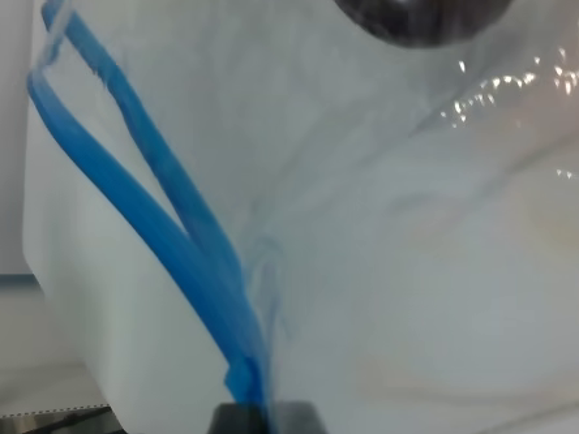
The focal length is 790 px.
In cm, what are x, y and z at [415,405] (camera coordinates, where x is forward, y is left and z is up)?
(27.5, -4.3, -6.5)

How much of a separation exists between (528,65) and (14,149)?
2.231 ft

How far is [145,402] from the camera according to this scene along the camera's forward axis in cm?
50.7

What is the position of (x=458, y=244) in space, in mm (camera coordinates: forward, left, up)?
(263, -55, -9)

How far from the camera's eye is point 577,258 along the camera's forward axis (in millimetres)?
228

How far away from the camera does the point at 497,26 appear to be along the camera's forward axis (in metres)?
0.250

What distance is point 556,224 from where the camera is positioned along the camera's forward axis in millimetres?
235

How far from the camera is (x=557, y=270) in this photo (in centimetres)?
23.3

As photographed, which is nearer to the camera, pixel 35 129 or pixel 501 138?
pixel 501 138

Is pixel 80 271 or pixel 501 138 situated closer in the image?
pixel 501 138

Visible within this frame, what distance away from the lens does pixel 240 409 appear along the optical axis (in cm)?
11.1

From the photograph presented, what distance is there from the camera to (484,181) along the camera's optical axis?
0.257m

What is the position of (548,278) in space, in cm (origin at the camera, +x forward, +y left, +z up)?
(23.6, -7.5, -1.8)

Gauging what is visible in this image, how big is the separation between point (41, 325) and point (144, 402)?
92.5 cm

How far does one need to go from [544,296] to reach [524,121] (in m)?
0.052

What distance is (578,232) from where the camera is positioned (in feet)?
0.752

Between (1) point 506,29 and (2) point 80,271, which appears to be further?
(2) point 80,271

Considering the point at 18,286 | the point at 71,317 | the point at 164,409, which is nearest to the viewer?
the point at 164,409

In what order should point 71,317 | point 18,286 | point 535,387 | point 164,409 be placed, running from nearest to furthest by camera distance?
point 535,387, point 164,409, point 71,317, point 18,286

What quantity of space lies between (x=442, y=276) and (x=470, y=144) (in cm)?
4.4

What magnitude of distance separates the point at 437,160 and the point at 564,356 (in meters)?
0.078

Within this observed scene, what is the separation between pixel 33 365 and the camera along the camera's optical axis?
4.612 feet

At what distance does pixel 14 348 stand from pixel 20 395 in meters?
0.116
